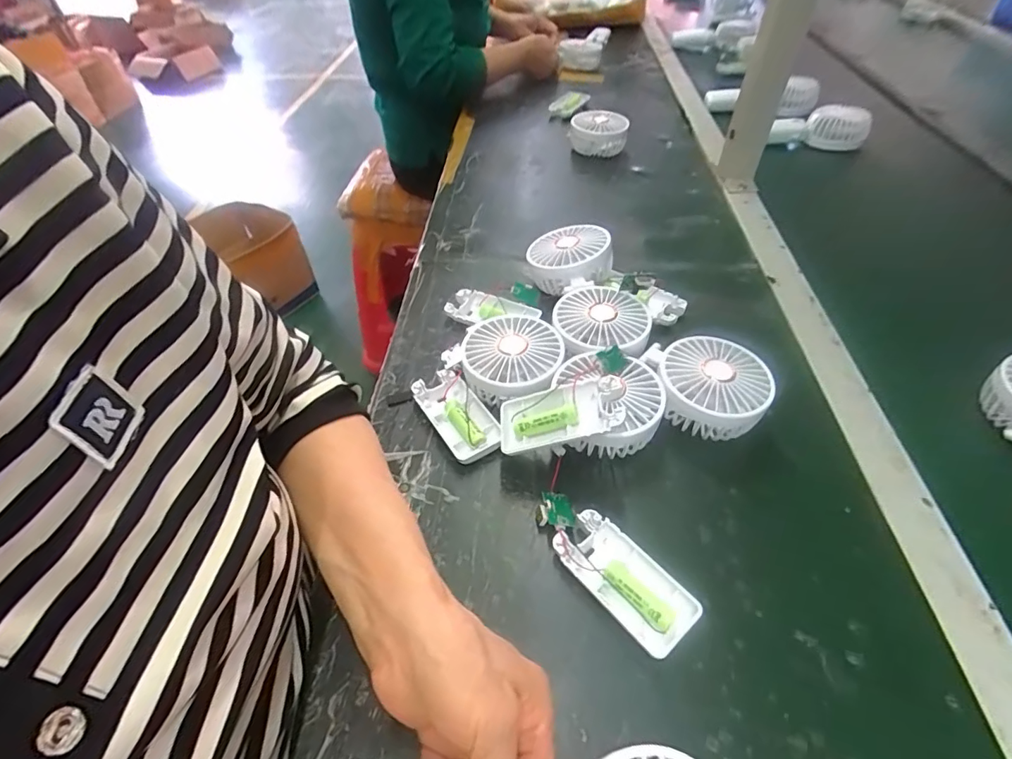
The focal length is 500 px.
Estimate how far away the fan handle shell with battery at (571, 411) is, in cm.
36.2
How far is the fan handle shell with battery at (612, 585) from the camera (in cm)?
32.8
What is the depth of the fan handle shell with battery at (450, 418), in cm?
41.3
